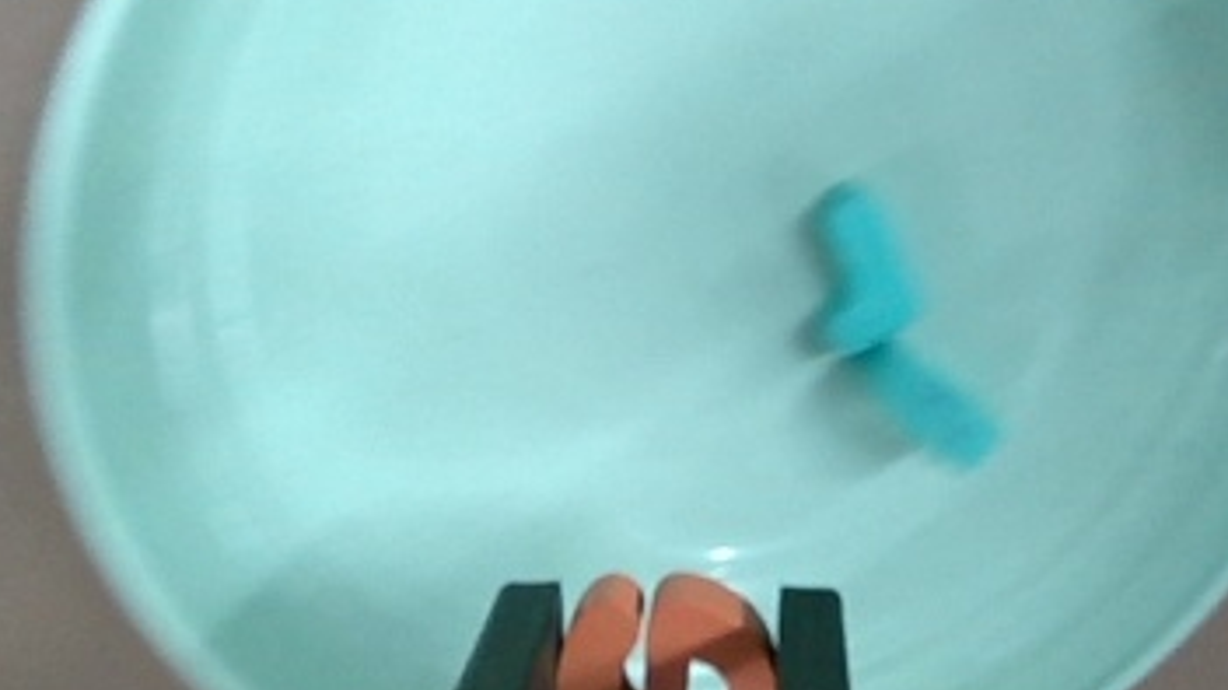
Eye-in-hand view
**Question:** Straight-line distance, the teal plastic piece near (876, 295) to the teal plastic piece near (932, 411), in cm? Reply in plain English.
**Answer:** Somewhere around 2.4 cm.

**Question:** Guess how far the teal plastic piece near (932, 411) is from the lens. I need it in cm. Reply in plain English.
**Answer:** About 22.5 cm from the camera.

